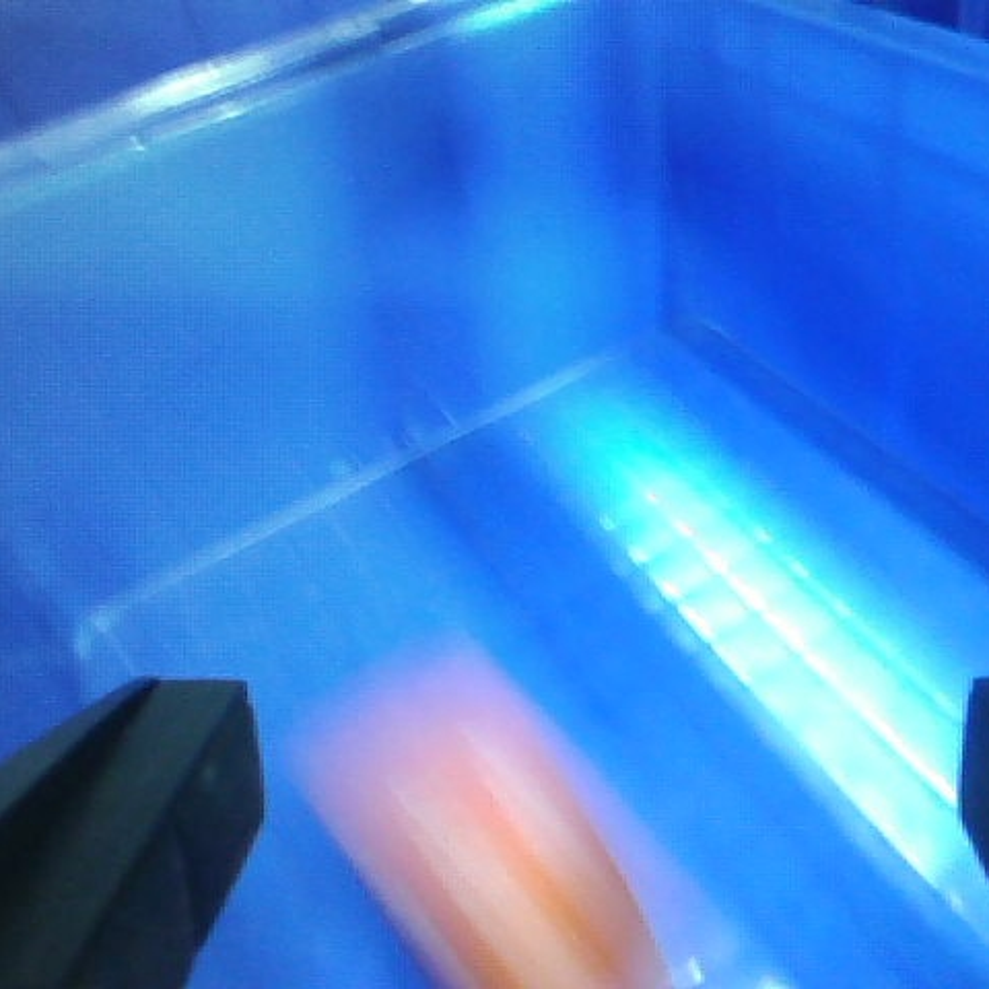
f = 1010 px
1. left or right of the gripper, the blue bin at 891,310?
right
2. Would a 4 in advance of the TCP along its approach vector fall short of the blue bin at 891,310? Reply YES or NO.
YES
